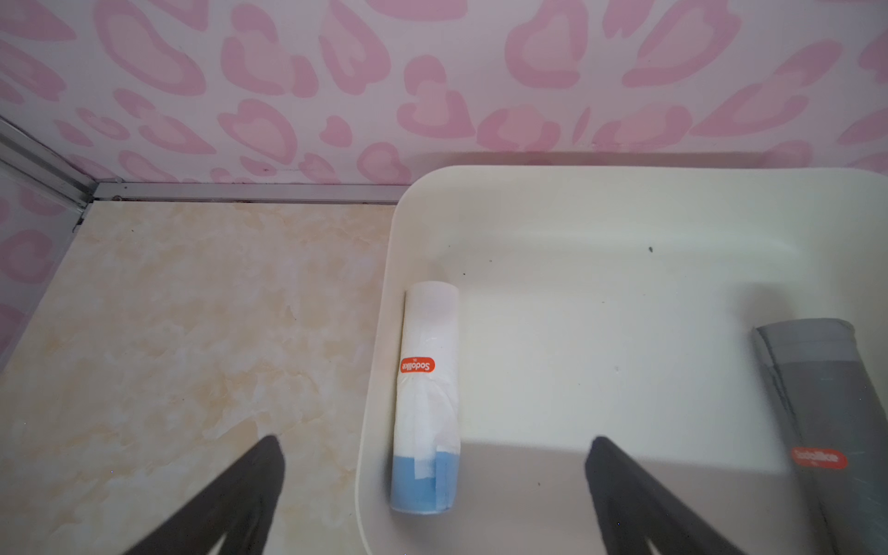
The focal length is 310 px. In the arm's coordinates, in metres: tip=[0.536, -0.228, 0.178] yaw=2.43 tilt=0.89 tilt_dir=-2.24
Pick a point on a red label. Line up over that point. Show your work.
Red label: at (417, 363)
Going straight down, the gripper lands at: (444, 437)
Error right in the picture ~ -0.018 m
Error up in the picture ~ 0.045 m
Picture right, in the arm's axes = (cos(yaw), sin(yaw)) = (cos(2.43), sin(2.43)) = (-0.757, 0.653)
Picture up, in the arm's axes = (-sin(yaw), cos(yaw)) = (-0.653, -0.757)
Move = error right * picture right + error up * picture up = -0.018 * (-0.757, 0.653) + 0.045 * (-0.653, -0.757) = (-0.016, -0.046) m
Target = tip + move = (0.536, -0.228) + (-0.016, -0.046) = (0.520, -0.274) m
Length of the move = sqrt((-0.016)**2 + (-0.046)**2) = 0.049 m
Lined up before the move (within 0.02 m)? 0.049 >= 0.02, so no
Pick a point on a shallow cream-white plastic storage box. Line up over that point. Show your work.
Shallow cream-white plastic storage box: at (618, 274)
Going straight down, the gripper lands at: (444, 437)
Error right in the picture ~ 0.156 m
Error up in the picture ~ 0.120 m
Picture right, in the arm's axes = (cos(yaw), sin(yaw)) = (cos(2.43), sin(2.43)) = (-0.757, 0.653)
Picture up, in the arm's axes = (-sin(yaw), cos(yaw)) = (-0.653, -0.757)
Move = error right * picture right + error up * picture up = 0.156 * (-0.757, 0.653) + 0.120 * (-0.653, -0.757) = (-0.196, 0.011) m
Target = tip + move = (0.536, -0.228) + (-0.196, 0.011) = (0.340, -0.217) m
Length of the move = sqrt((-0.196)**2 + 0.011**2) = 0.196 m
Lined up before the move (within 0.02 m)? 0.196 >= 0.02, so no
